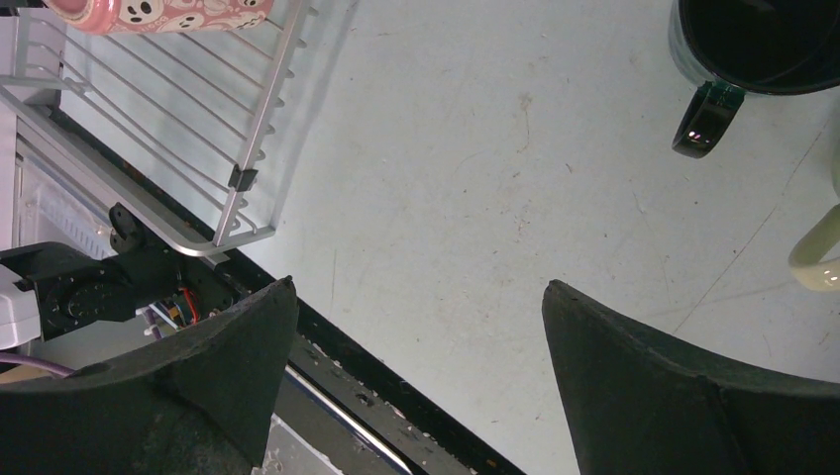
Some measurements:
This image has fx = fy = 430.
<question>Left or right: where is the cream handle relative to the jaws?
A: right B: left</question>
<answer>A</answer>
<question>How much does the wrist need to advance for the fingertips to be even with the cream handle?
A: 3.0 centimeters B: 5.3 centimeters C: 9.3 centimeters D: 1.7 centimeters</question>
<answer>A</answer>
